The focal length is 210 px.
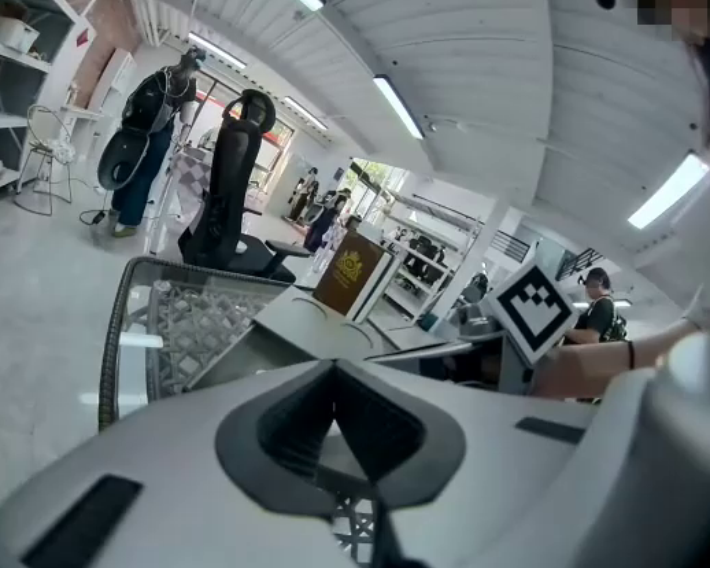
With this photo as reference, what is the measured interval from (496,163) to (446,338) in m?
2.99

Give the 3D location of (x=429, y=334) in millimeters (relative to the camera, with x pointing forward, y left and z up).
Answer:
(3365, -1235, -837)

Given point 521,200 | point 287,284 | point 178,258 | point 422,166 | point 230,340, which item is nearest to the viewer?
point 230,340

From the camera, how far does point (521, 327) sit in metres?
0.14

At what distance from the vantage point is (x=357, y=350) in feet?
1.23

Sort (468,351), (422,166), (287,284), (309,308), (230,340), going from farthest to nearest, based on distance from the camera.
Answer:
(422,166) > (287,284) > (309,308) > (230,340) > (468,351)

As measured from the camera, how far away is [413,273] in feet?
13.56

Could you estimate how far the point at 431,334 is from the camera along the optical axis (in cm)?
341.1

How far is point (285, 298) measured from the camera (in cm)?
38.8

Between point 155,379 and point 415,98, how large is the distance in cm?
346.0

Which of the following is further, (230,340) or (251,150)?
(251,150)

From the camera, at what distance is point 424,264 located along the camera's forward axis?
158.59 inches

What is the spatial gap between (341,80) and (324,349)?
3.83m

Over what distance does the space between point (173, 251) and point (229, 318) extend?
171.7cm

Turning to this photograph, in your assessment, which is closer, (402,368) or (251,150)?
(402,368)

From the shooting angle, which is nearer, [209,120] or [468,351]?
[468,351]

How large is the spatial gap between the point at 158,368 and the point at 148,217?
239.6cm

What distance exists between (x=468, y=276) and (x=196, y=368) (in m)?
3.82

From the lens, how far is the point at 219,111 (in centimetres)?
324.8

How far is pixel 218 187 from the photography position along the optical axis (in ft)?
2.55

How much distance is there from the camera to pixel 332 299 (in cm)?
55.6

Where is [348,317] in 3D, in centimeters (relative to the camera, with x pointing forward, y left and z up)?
(52.6, 1.5, -8.6)

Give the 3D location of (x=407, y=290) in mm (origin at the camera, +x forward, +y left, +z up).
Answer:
(4288, -1096, -136)
